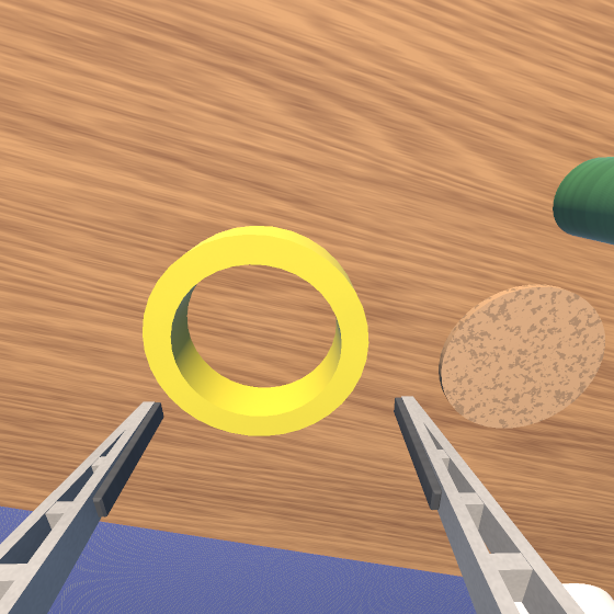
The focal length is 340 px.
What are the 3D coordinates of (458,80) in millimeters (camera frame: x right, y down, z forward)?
(61, -91, 139)

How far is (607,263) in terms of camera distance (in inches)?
6.64

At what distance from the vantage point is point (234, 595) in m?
1.42

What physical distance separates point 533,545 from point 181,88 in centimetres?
34.8

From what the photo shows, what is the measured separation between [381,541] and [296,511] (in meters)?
0.07

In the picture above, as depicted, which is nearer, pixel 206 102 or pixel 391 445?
pixel 206 102

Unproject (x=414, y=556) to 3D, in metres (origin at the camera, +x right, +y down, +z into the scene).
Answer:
(0.077, 0.177, 0.245)

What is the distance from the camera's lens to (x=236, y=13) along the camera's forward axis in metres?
0.13

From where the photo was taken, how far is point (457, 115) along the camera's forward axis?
14.4 cm

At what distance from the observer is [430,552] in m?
0.24

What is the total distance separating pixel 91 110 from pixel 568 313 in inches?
9.33

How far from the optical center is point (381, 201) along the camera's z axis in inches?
6.12

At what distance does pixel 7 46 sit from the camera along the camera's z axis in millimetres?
132

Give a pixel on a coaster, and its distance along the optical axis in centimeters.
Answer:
(521, 355), 18.2 centimeters

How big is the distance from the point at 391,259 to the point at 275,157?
0.231 ft

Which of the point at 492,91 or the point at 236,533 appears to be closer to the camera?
the point at 492,91

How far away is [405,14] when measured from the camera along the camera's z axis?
13.1cm

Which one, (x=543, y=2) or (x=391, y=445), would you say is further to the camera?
(x=391, y=445)
